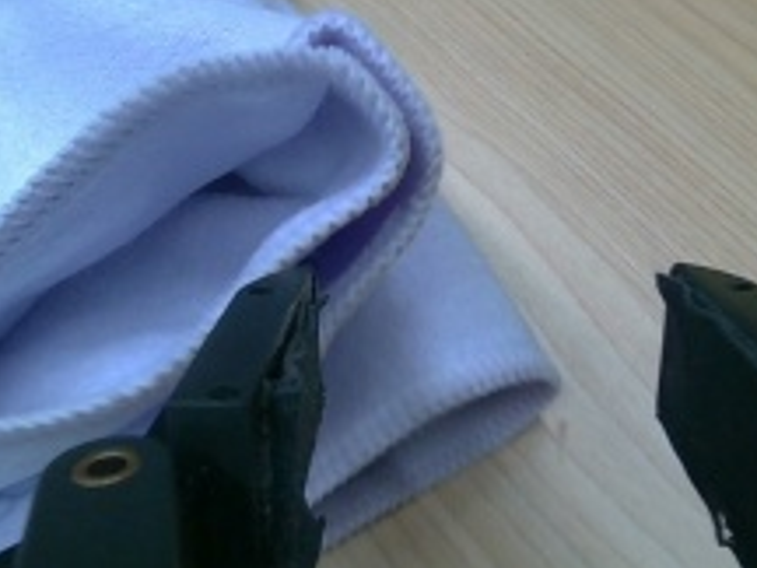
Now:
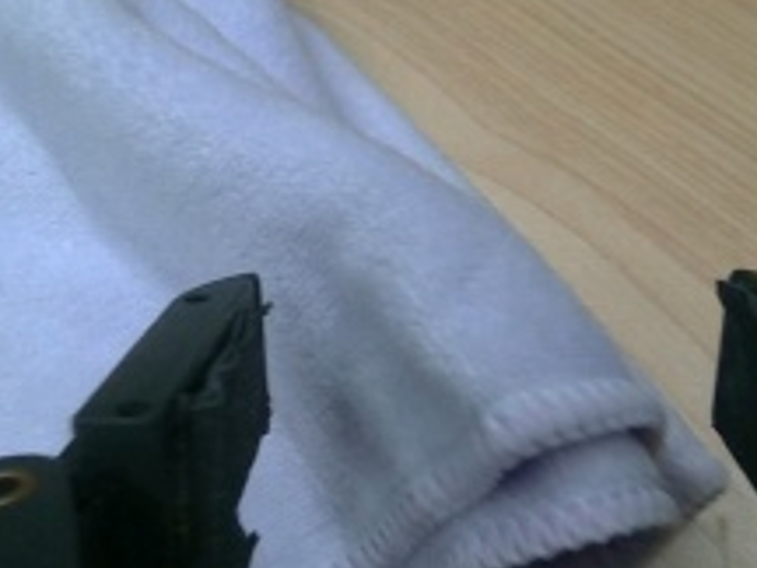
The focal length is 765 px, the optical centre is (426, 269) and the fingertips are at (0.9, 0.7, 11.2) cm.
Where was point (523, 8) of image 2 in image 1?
[476, 7]
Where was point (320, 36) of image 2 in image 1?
[296, 16]
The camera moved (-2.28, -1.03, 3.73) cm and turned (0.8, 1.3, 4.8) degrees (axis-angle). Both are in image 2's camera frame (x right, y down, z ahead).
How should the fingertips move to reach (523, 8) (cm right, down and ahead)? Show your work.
Same point in image 1: (476, 7)
Lens distortion: small
Without the rotation = (476, 7) rotated by (-0.8, -1.3, -4.8) degrees = (437, 17)
Shift in x = 437 − 523 = -86 px
Pixels from centre = 437 − 426 = 11 px
Depth = (focal length × move right − pixels from centre × move ahead) ÷ shift = (765 × (-2.28) − 11 × 3.73) ÷ (-86) = (-1744.2 − 41.03) ÷ (-86) = -1785.23 ÷ (-86) = 20.8 cm
Right of the camera = (x − centre x) × depth ÷ focal length = (523 − 426) × 20.8 ÷ 765 = 2.6 cm
Down from the camera = (y − centre y) × depth ÷ focal length = (8 − 269) × 20.8 ÷ 765 = -7.1 cm
From the fingertips = (right, down, depth) − fingertips = (2.6, -7.1, 20.8) − (0.9, 0.7, 11.2) = (1.7, -7.8, 9.6) cm
Is that point where the fingertips would close? no
